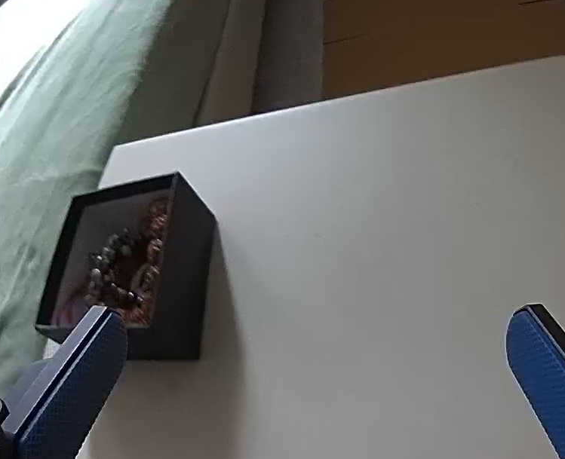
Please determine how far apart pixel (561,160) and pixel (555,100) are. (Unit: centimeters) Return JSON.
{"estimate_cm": 5.7}
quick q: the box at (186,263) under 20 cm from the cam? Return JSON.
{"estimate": false}
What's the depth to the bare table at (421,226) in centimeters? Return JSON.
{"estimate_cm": 28.9}
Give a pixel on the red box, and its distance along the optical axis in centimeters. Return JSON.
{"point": null, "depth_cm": null}
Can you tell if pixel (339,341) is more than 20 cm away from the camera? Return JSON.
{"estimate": true}
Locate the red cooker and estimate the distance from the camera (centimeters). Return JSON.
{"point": null, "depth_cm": null}
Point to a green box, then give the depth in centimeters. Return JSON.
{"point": null, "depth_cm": null}
